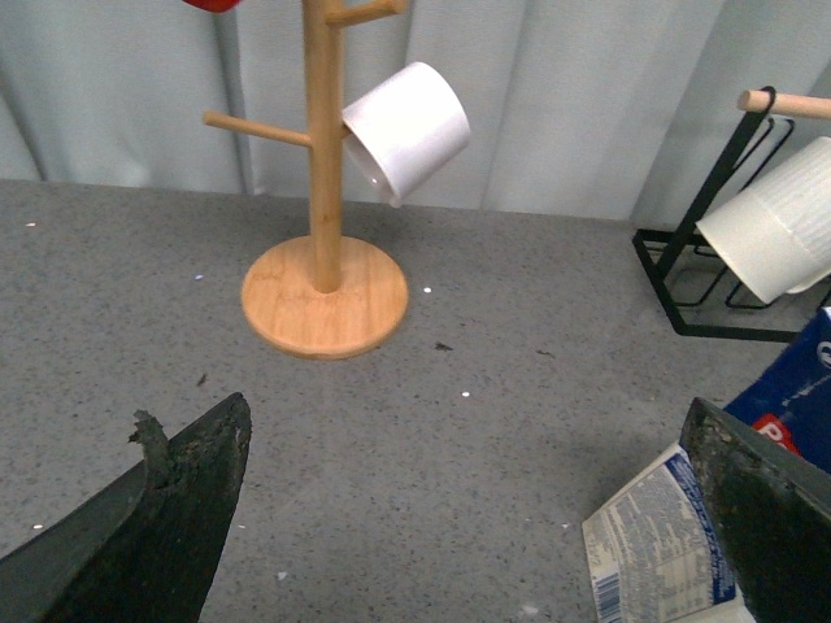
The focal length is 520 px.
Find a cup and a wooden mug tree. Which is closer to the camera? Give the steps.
Cup: pixel (408, 123), depth ≈ 31.5 cm
Wooden mug tree: pixel (325, 295), depth ≈ 40.3 cm
Depths: 31.5 < 40.3
Closer to the camera: cup
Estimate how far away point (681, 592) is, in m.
0.220
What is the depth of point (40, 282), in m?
0.393
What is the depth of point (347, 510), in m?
0.301
